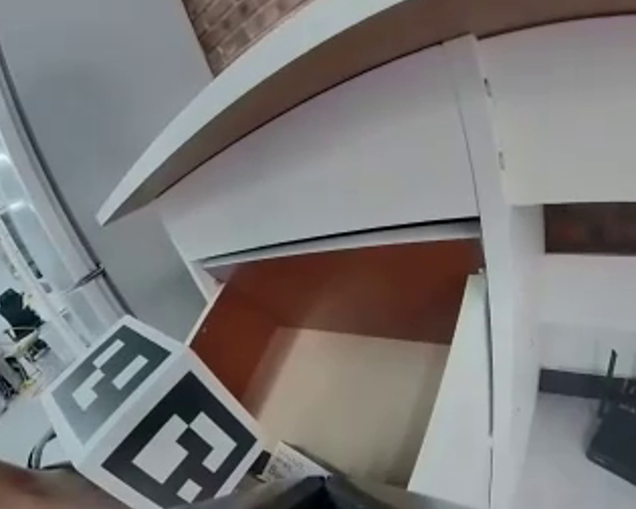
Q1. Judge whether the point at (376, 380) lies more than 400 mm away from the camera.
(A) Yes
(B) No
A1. B

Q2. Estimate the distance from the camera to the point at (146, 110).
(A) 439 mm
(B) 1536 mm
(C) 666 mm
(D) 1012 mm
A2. C

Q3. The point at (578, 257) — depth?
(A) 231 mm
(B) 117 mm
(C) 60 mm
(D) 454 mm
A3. D

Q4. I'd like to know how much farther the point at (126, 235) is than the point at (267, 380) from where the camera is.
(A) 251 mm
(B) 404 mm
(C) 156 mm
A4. A

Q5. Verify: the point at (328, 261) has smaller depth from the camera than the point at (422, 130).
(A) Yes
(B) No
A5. B

